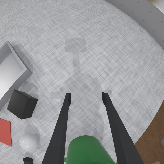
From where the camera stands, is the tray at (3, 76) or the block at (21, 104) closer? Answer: The block
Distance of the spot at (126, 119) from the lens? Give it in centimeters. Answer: 19.8 cm
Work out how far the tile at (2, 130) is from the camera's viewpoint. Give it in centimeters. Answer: 16.2 cm
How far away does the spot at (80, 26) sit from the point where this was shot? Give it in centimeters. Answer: 25.5 cm
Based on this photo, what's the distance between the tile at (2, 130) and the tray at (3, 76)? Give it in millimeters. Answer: 149 mm
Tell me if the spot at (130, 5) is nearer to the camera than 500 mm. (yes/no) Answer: Yes
